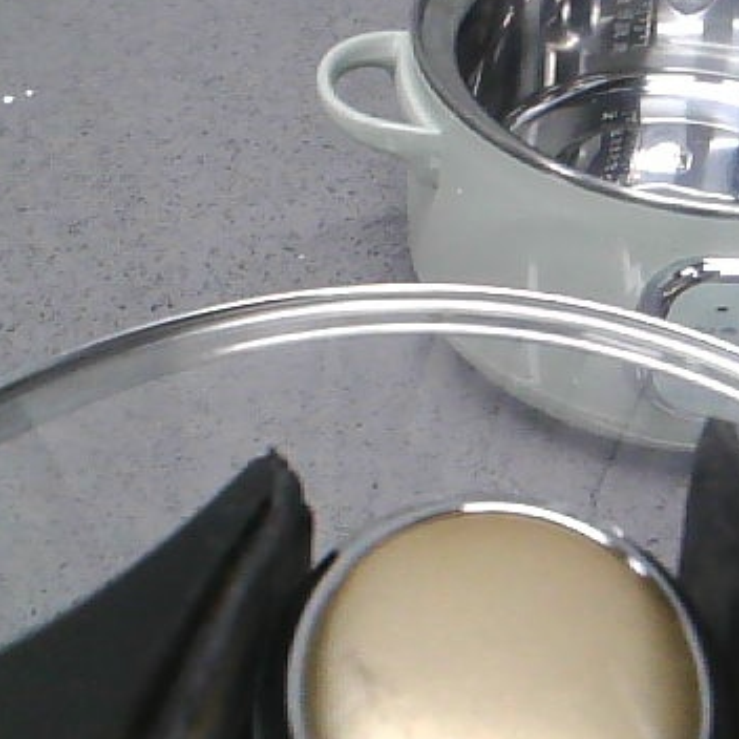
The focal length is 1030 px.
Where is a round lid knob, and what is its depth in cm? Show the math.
Location: (496, 664)
Edge pixels: (290, 686), (703, 675)
Apparent size = sqrt((703 - 290)**2 + (686 - 675)**2) = 413 px
Actual size ~ 3.7 cm
Distance = focal length * actual size / apparent size = 1030 * 3.7 / 413 = 9.2 cm
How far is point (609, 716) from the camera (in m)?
0.091
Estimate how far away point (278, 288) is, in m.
0.474
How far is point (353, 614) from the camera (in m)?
0.098
